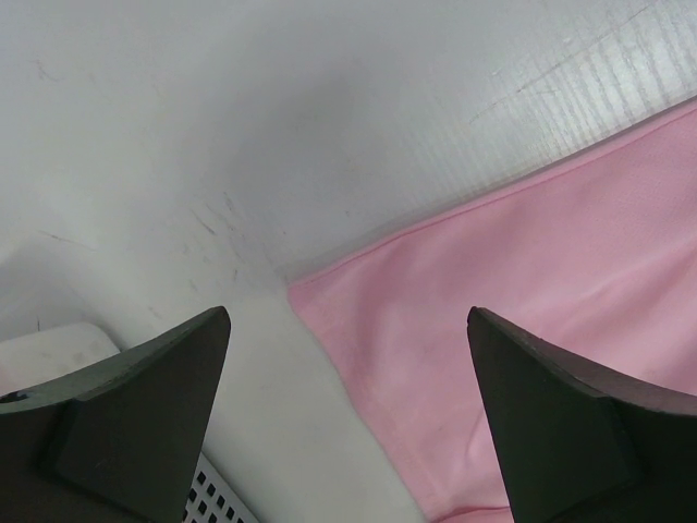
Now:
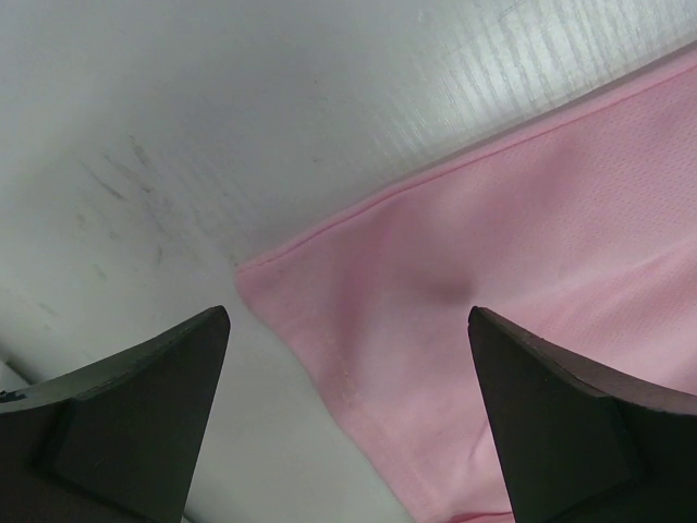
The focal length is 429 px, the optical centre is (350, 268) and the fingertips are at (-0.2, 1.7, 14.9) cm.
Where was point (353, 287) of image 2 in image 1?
[375, 302]
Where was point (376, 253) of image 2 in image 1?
[394, 276]
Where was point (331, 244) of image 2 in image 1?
[360, 269]
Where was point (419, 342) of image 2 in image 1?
[426, 347]
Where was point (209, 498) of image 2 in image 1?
[257, 475]
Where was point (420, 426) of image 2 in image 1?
[424, 421]
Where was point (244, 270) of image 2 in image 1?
[294, 287]
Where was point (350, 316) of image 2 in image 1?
[371, 325]
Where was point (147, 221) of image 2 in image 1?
[229, 250]
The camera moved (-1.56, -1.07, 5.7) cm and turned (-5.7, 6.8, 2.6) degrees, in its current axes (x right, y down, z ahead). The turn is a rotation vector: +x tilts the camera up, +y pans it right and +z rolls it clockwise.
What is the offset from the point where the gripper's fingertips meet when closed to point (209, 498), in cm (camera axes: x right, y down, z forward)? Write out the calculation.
In image 1: (257, 475)
Lens distortion: small
Corrected for the turn = (257, 475) rotated by (5.7, -6.8, -2.6) degrees = (216, 435)
Parallax in y = 435 - 498 = -63 px
Pixels from centre = 435 - 268 = 167 px
Depth = (focal length * move down - pixels from centre * move ahead) / parallax = (429 * (-1.07) - 167 * 5.7) / (-63) = (-459.03 - 951.9) / (-63) = -1410.93 / (-63) = 22.4 cm
Right of the camera ≈ -7.5 cm
Down from the camera ≈ 12.2 cm
Offset = (right, down, depth) - fingertips = (-7.5, 12.2, 22.4) - (-0.2, 1.7, 14.9) = (-7.3, 10.5, 7.5) cm
Would the fingertips close on that exact spot? no
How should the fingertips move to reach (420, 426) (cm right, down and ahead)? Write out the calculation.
In image 1: (424, 421)
Lens distortion: small
Corrected for the turn = (424, 421) rotated by (5.7, -6.8, -2.6) degrees = (377, 370)
Parallax in y = 370 - 426 = -56 px
Pixels from centre = 370 - 268 = 102 px
Depth = (focal length * move down - pixels from centre * move ahead) / parallax = (429 * (-1.07) - 102 * 5.7) / (-56) = (-459.03 - 581.4) / (-56) = -1040.43 / (-56) = 18.6 cm
Right of the camera = (x - centre x) * depth / focal length = (420 - 350) * 18.6 / 429 = 3.0 cm
Down from the camera = (y - centre y) * depth / focal length = (426 - 268) * 18.6 / 429 = 6.9 cm
Offset = (right, down, depth) - fingertips = (3.0, 6.9, 18.6) - (-0.2, 1.7, 14.9) = (3.2, 5.2, 3.7) cm
Would the fingertips close on that exact spot? no
